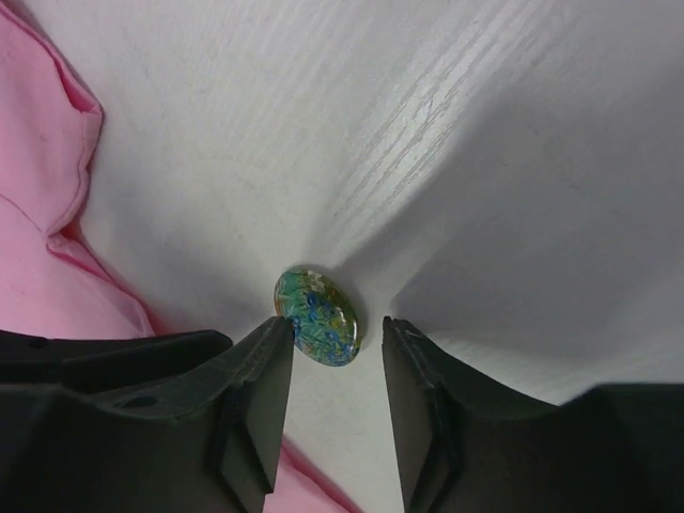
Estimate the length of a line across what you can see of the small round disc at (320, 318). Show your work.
Physical size: about 4.3 cm
Edges: (291, 268), (346, 363)
Size in the image = sqrt((346 - 291)^2 + (363 - 268)^2) = 110 px
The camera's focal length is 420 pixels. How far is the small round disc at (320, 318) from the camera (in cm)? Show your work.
Distance from the camera = focal length * physical size / size in the image = 420 * 4.3 / 110 = 16.4 cm
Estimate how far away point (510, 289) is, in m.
0.125
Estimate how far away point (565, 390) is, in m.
0.131
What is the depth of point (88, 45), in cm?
16.8
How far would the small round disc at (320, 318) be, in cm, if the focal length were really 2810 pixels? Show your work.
Distance from the camera = focal length * physical size / size in the image = 2810 * 4.3 / 110 = 109.8 cm
